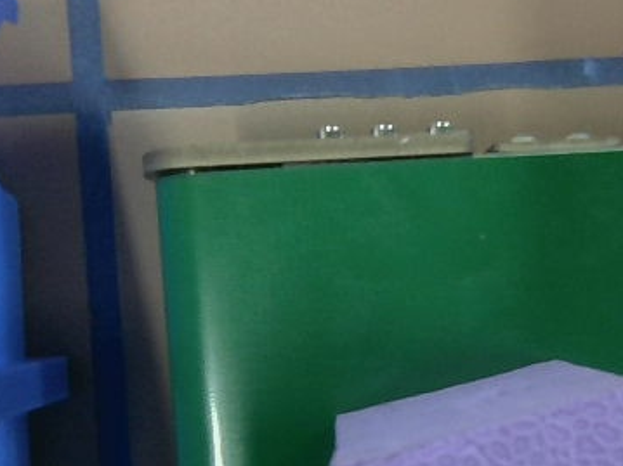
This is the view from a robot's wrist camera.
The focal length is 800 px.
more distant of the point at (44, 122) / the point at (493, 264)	The point at (44, 122).
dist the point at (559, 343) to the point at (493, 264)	26mm.
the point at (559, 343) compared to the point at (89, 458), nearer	The point at (559, 343).
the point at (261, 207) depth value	198mm.
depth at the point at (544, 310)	192mm.
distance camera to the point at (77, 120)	274mm.
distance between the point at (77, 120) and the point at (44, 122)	10mm.
